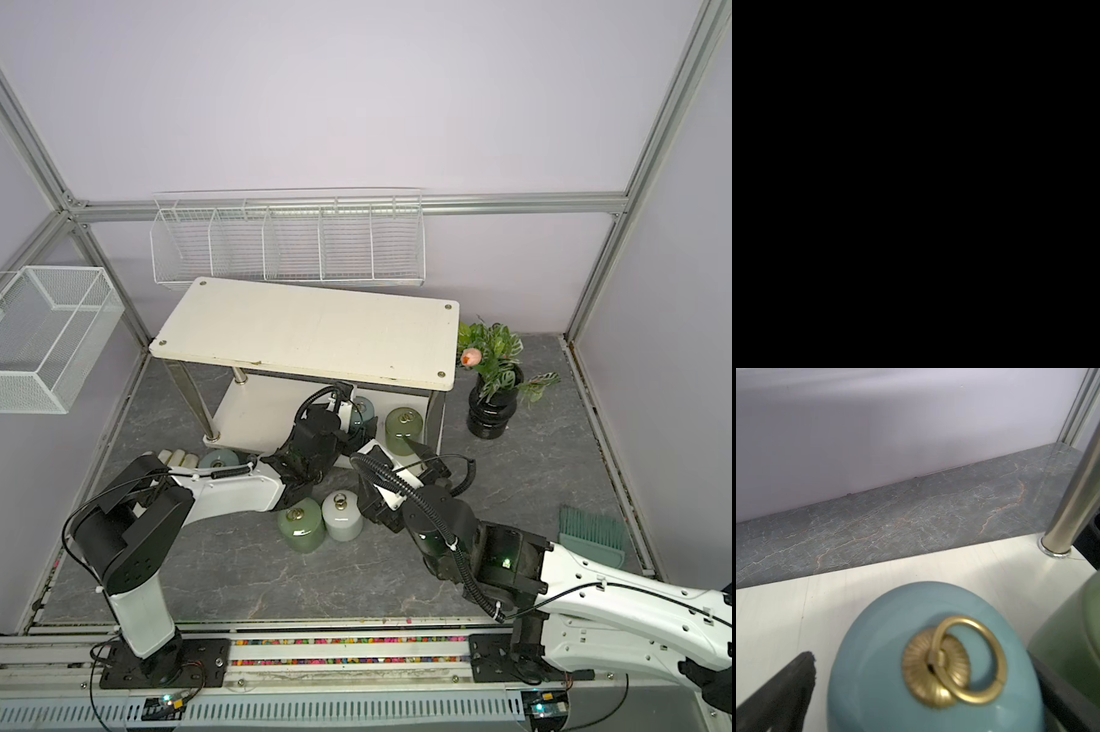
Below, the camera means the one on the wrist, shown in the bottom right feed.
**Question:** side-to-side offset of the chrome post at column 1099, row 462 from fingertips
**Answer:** 5.4 in right

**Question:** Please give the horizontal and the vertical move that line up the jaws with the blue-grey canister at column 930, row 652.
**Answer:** 0.3 in right, then 1.3 in up

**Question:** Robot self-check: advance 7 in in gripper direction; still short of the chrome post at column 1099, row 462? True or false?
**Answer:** false

